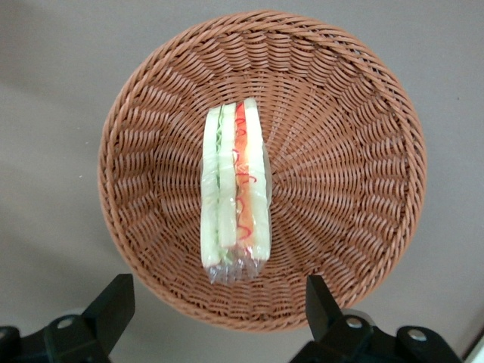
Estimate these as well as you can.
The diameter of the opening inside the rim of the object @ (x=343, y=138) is 27 centimeters.
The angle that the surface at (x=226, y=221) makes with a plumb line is 56°.
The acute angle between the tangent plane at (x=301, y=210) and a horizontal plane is 5°.
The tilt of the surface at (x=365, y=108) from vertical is 23°.
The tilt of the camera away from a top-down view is 12°.
